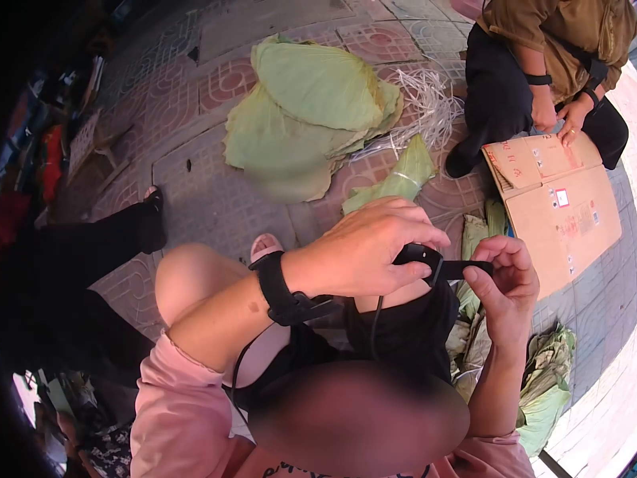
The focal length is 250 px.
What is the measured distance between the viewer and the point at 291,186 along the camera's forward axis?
70.6cm

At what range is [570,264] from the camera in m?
0.371

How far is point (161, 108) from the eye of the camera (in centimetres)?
90.9

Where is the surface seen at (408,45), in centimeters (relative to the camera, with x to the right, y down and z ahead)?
(33.8, -85.3, 76.4)

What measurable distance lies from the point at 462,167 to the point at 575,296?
0.815 m

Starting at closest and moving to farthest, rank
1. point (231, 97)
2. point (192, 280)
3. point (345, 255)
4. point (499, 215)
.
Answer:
point (345, 255) → point (192, 280) → point (499, 215) → point (231, 97)

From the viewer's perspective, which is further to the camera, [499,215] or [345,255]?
[499,215]

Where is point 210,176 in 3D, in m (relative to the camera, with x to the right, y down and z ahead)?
(-0.392, -0.223, 0.800)

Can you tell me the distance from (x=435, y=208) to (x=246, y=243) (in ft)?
1.954

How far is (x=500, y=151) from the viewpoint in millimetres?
431

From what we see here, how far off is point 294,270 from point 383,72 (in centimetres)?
89.7

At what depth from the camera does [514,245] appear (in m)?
0.180

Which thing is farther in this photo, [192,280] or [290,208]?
[290,208]

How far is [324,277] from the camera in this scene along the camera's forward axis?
7.37 inches

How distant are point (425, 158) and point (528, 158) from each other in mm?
293

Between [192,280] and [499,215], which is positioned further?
[499,215]

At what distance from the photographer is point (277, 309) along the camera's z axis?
7.39 inches

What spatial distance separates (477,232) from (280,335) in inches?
24.22

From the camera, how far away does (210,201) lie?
0.794 metres

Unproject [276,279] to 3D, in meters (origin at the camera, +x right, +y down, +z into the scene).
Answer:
(-0.033, 0.030, 0.186)

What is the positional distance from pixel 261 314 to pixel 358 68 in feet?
2.430

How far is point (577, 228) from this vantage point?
37.7 cm

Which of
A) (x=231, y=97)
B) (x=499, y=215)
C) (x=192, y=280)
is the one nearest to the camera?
(x=192, y=280)
